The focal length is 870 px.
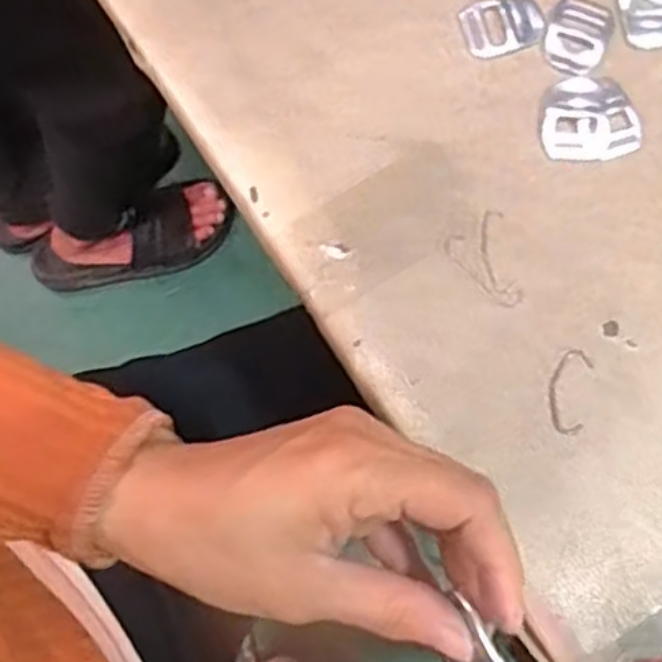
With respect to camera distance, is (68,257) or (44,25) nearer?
(44,25)

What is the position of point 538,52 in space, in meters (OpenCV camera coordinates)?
(0.100, -0.135, 0.419)

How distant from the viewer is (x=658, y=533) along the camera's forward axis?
376 millimetres

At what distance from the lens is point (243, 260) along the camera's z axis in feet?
4.004

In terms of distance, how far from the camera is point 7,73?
0.860 m

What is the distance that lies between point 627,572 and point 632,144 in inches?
7.75

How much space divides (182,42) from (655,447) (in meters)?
0.287

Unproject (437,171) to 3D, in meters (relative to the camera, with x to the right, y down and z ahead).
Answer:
(0.050, -0.075, 0.407)

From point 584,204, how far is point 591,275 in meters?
0.034

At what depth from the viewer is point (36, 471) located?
0.274 m

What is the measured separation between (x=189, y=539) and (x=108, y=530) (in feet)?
0.093

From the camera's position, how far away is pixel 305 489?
253 mm

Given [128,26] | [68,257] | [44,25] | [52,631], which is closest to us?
[52,631]

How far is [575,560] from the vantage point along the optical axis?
37.4cm

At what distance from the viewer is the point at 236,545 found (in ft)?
0.848

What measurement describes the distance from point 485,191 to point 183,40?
16.0 cm

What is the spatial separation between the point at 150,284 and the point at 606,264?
0.914m

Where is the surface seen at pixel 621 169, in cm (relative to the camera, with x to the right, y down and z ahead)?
(13.7, -7.6, 40.6)

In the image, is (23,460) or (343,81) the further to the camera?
(343,81)

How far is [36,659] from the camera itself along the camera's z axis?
13.80 inches

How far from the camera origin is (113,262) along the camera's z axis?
3.940ft

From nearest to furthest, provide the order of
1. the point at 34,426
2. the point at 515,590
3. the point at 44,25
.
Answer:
the point at 515,590
the point at 34,426
the point at 44,25

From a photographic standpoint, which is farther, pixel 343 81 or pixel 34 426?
pixel 343 81
